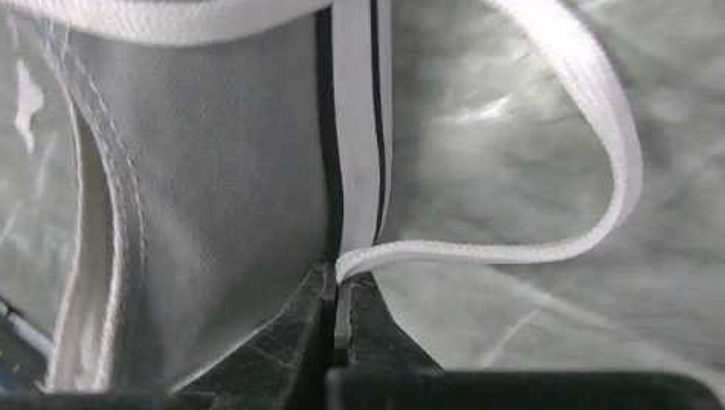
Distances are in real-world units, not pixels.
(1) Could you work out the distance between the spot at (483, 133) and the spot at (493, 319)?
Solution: 2 in
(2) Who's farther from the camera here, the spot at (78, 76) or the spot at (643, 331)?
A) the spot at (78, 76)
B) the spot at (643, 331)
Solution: B
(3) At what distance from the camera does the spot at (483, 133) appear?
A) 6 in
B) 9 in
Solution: A
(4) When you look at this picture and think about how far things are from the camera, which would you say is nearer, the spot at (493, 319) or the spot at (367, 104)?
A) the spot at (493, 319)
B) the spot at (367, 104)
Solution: B
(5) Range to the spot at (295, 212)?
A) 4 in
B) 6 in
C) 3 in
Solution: B
